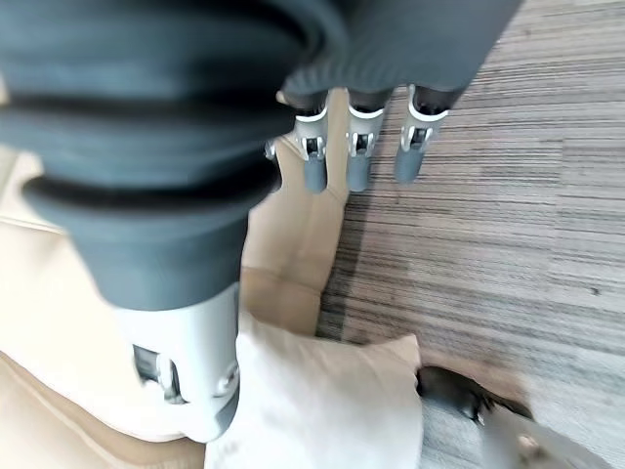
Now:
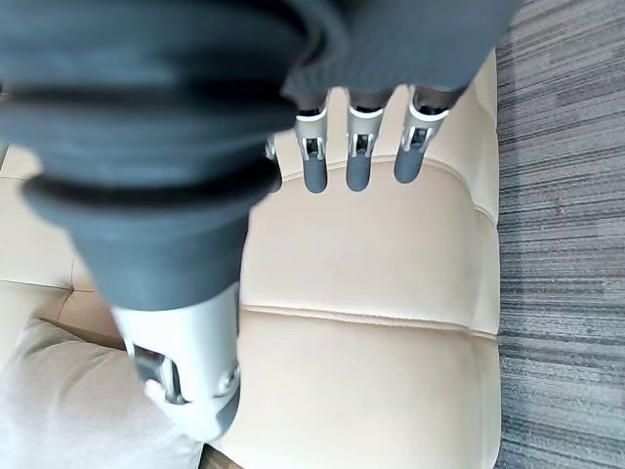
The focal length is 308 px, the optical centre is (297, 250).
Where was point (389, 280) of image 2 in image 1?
hidden
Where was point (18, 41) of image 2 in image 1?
on the gripper
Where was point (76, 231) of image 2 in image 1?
on the gripper
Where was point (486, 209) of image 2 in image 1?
hidden
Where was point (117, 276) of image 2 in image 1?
on the gripper
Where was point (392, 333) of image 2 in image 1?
hidden
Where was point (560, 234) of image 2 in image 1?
[388, 222]
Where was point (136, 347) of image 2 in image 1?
on the gripper
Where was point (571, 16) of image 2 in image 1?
hidden
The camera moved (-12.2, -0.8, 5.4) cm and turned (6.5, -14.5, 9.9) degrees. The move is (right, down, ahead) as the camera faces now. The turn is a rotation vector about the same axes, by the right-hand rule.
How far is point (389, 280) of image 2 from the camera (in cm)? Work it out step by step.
Match in image 1: hidden, so can't triangulate
Estimated depth ≈ 35.6 cm
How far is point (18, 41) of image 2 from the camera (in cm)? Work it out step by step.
Match in image 1: it moves with the camera, so can't triangulate
Estimated depth ≈ 3.8 cm
